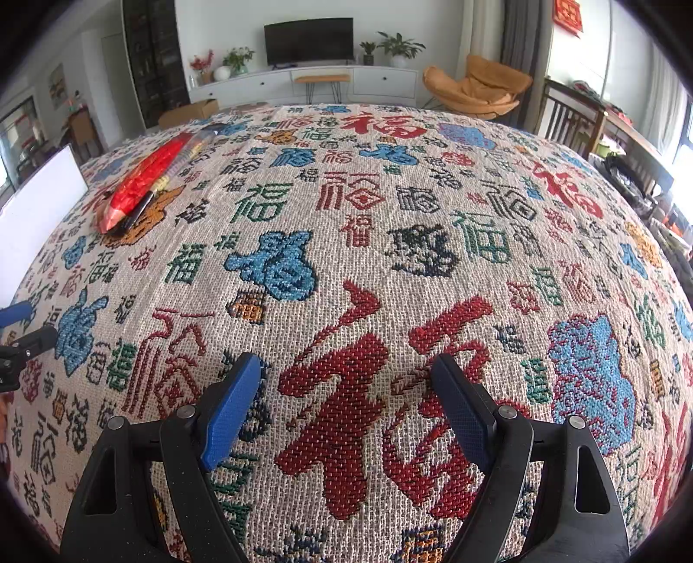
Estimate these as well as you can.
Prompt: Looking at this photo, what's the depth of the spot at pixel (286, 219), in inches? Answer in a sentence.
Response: The camera sees the spot at pixel (286, 219) at a depth of 7.1 in.

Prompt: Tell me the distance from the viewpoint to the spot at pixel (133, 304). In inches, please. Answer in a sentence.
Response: The camera sees the spot at pixel (133, 304) at a depth of 5.4 in.

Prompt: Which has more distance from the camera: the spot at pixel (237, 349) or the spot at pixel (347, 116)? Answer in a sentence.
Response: Seen from the camera, of the spot at pixel (347, 116) and the spot at pixel (237, 349) the further one is the spot at pixel (347, 116).

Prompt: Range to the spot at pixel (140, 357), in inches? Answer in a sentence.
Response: Seen from the camera, the spot at pixel (140, 357) lies at a depth of 4.5 in.

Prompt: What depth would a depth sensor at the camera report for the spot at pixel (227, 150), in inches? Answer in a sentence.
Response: Looking through the camera, the spot at pixel (227, 150) is about 10.9 in away.

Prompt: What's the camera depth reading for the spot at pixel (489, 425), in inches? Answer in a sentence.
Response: The depth of the spot at pixel (489, 425) is 2.4 in.

